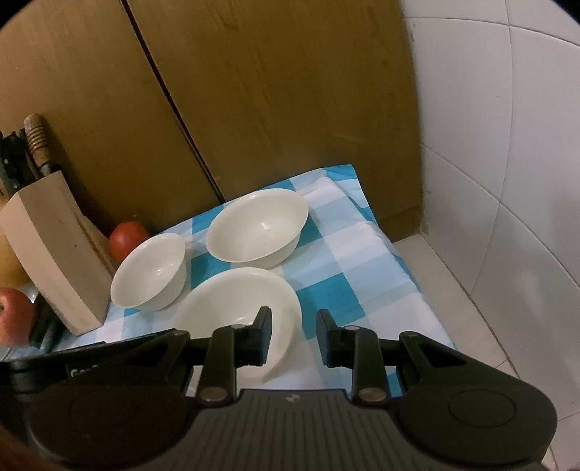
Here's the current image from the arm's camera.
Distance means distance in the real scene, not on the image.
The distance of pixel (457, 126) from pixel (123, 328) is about 552 mm.
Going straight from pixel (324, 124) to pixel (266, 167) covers 113 mm.
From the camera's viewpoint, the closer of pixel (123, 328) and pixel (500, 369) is pixel (123, 328).
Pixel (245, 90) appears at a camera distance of 319 mm.
